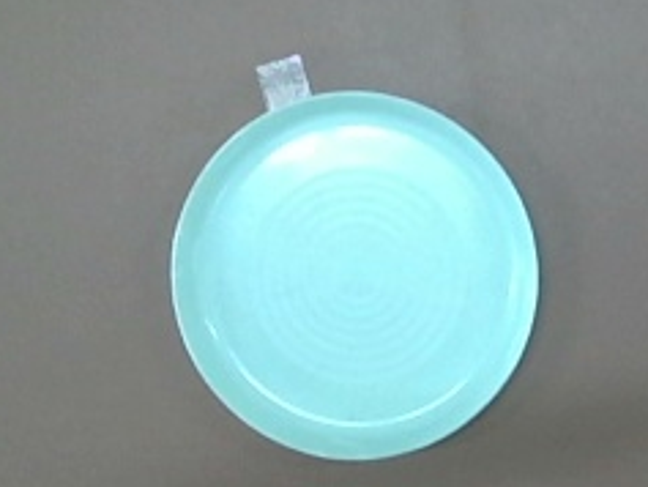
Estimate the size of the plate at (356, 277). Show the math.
Real size ≈ 18.6 cm
Edge pixels: (355, 91), (355, 458)
Size in pixels = 458 - 91 = 367 px
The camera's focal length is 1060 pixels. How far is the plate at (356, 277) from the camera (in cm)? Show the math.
Distance from the camera = focal length × real size / size in pixels = 1060 × 18.6 / 367 = 53.7 cm
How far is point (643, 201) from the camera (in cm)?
53.5
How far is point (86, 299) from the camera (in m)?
0.56
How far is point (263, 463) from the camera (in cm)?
56.0
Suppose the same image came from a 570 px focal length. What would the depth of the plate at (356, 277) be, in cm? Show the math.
Distance from the camera = focal length × real size / size in pixels = 570 × 18.6 / 367 = 28.9 cm
